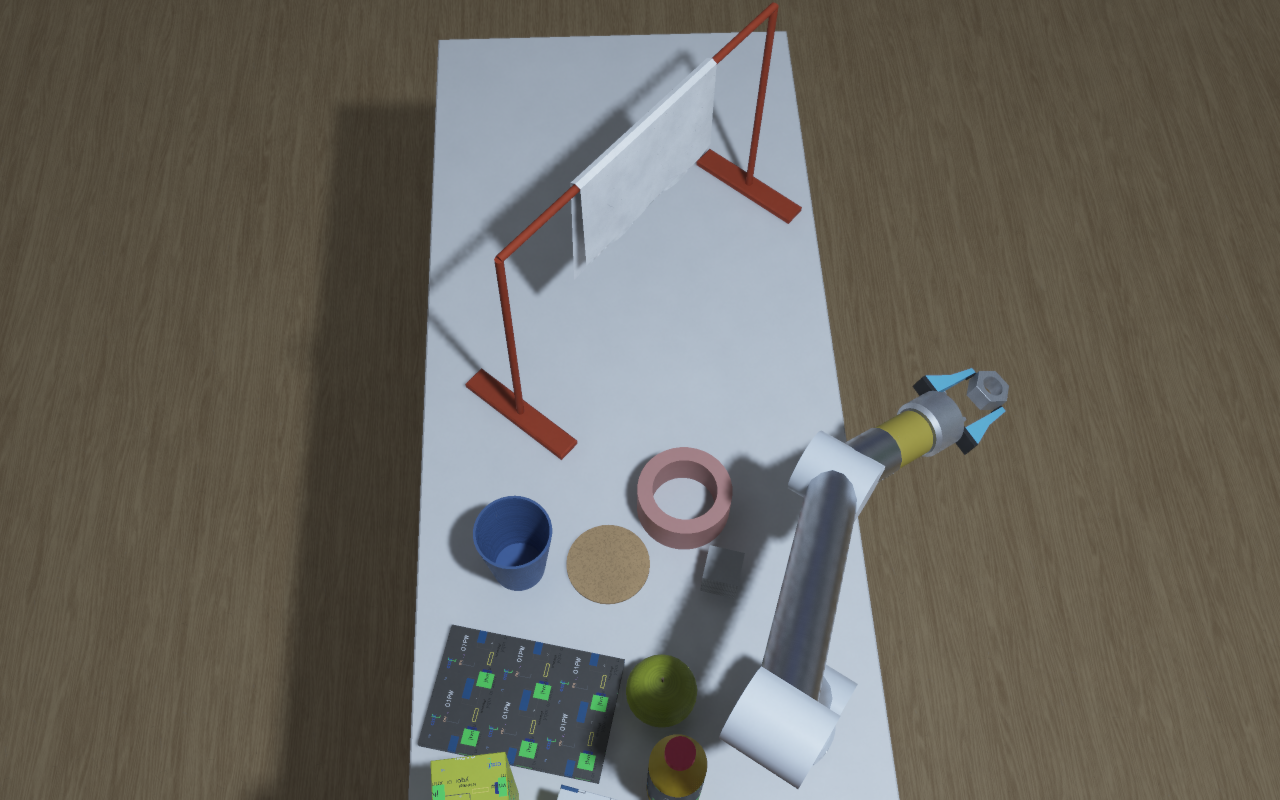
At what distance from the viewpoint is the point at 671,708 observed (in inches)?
51.37

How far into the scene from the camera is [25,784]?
2234mm

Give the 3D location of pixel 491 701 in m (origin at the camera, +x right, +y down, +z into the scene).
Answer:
(-0.163, 0.330, 1.358)

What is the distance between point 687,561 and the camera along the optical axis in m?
1.451

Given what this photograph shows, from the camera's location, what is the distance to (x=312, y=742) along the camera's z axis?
7.475 ft

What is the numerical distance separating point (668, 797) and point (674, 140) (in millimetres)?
712

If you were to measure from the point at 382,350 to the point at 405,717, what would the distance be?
807 mm

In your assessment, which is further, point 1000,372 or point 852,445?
point 1000,372

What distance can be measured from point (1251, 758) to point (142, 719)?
2053 mm

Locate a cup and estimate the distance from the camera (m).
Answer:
[514,541], 1.450 m

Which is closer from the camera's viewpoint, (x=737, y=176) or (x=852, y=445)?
(x=852, y=445)

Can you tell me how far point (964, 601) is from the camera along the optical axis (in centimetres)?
243.1

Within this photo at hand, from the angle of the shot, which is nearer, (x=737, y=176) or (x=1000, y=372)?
(x=737, y=176)

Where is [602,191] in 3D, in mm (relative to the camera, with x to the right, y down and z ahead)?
(-40, -225, 1335)

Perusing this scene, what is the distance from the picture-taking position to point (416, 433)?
8.506 feet

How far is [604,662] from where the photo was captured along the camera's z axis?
1.381 metres

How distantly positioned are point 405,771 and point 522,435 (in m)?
1.004

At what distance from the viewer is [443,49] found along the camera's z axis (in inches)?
72.43
